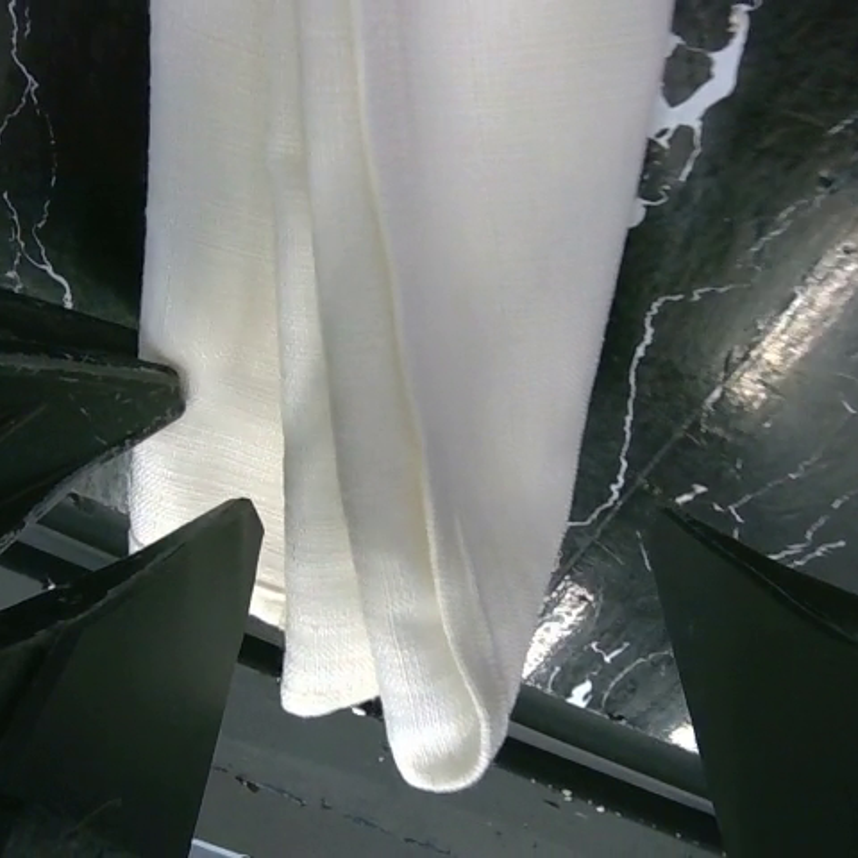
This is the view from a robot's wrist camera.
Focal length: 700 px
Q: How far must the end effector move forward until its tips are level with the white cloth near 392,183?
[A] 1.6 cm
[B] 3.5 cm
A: [B] 3.5 cm
